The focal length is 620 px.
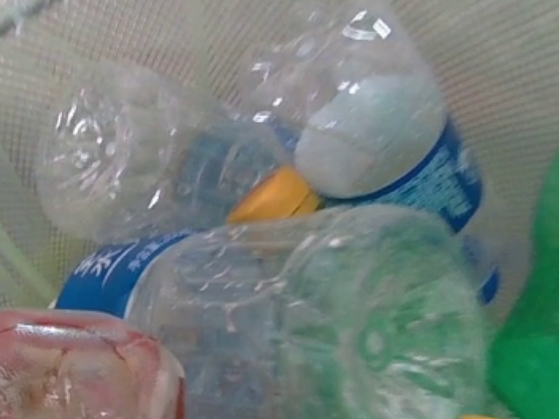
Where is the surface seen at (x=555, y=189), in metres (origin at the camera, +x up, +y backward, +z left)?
(0.005, -0.159, -0.067)

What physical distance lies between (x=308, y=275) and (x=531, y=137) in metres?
0.127

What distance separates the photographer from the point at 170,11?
220 mm

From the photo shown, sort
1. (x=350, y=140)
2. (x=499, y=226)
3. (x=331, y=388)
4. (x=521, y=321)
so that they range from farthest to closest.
(x=499, y=226)
(x=350, y=140)
(x=521, y=321)
(x=331, y=388)

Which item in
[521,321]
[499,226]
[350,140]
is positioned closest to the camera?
[521,321]

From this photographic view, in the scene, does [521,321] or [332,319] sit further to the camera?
[521,321]

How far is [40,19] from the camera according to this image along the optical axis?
0.196 m

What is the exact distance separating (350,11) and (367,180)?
0.066 meters

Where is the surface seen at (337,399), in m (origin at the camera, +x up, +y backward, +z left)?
(-0.040, -0.134, -0.012)

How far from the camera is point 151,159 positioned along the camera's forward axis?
8.37 inches

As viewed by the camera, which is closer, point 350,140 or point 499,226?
point 350,140

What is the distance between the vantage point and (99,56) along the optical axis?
21.8 centimetres

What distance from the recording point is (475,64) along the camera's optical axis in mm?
224

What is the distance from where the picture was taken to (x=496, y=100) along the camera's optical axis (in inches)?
9.01

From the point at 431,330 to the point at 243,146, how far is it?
10.5 centimetres

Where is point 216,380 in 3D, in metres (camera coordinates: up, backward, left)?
(-0.041, -0.149, 0.015)

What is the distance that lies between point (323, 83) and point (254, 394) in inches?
4.41

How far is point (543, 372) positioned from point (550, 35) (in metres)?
0.108

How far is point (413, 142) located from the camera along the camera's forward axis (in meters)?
0.199

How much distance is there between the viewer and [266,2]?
228 mm

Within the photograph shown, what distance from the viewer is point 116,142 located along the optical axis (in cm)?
20.8

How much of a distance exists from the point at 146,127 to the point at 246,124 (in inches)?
1.77

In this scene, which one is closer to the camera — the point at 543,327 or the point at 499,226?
the point at 543,327
